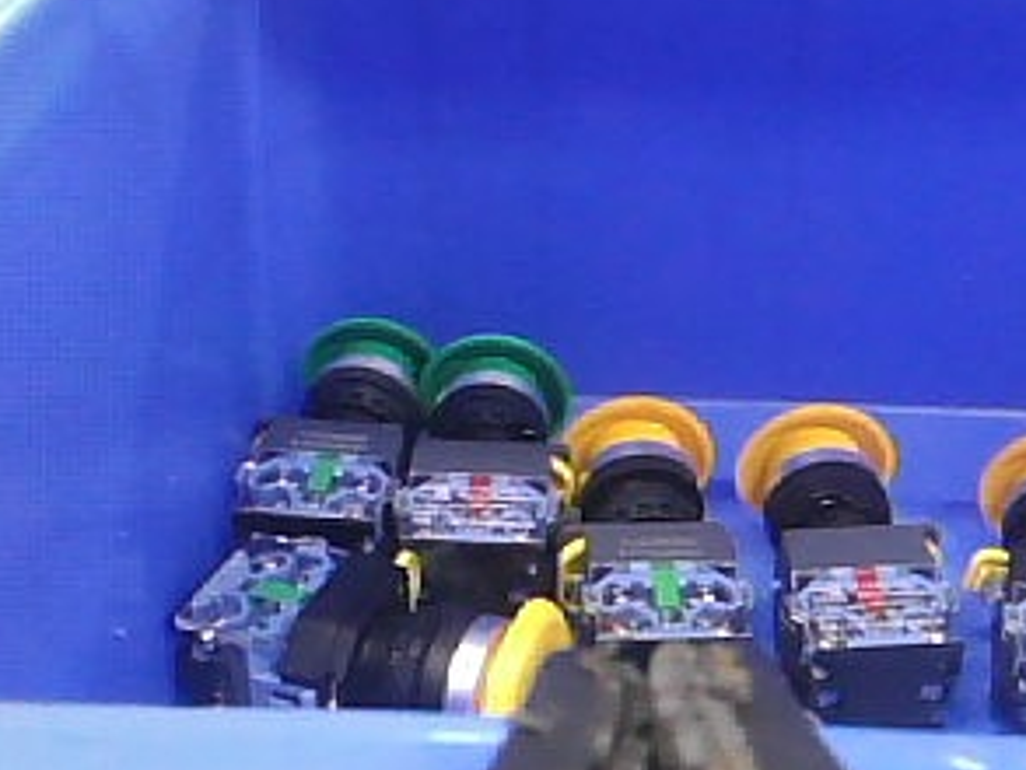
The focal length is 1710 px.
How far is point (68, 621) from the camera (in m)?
0.30
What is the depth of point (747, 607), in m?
0.37
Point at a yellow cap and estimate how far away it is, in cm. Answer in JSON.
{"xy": [817, 428], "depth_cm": 41.3}
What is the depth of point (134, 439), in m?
0.34
